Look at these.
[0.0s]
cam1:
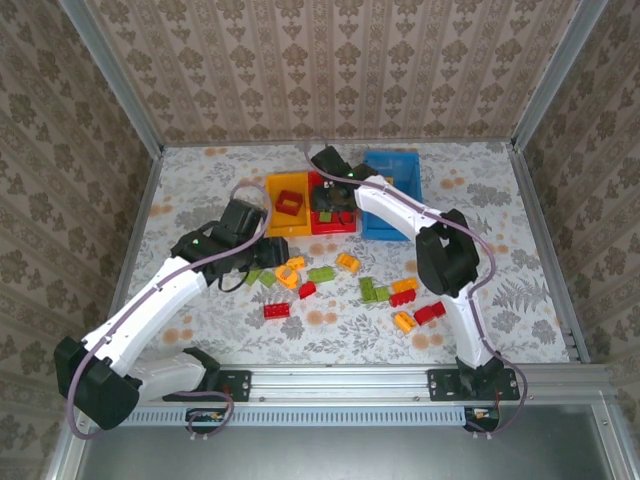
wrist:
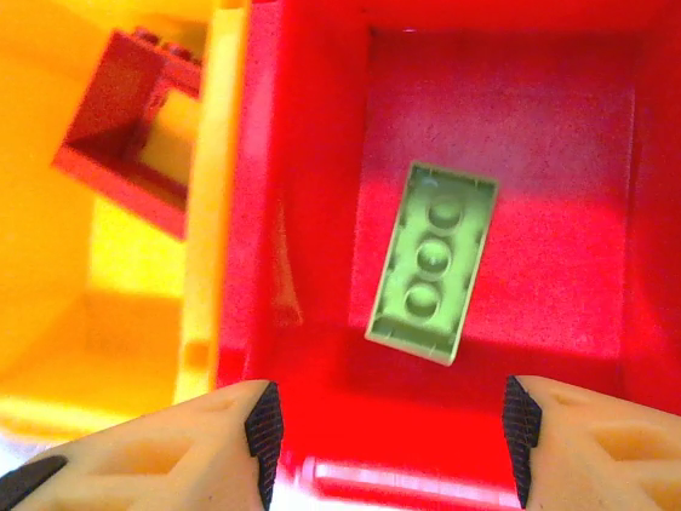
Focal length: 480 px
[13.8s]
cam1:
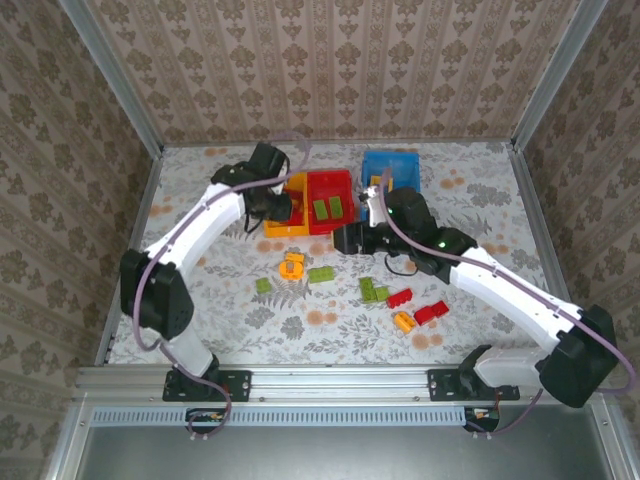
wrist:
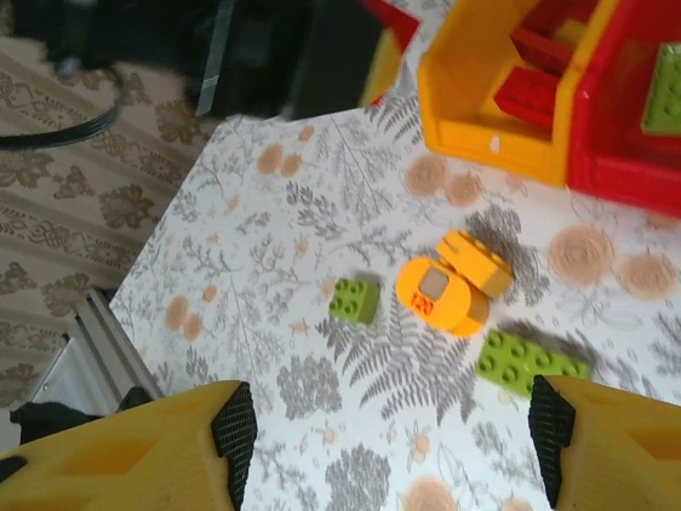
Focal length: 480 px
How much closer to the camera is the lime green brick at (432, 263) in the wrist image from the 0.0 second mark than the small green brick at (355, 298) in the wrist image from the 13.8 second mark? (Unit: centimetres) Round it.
21 centimetres

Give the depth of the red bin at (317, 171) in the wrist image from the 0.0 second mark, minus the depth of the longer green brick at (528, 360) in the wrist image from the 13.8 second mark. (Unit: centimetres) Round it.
-14 centimetres

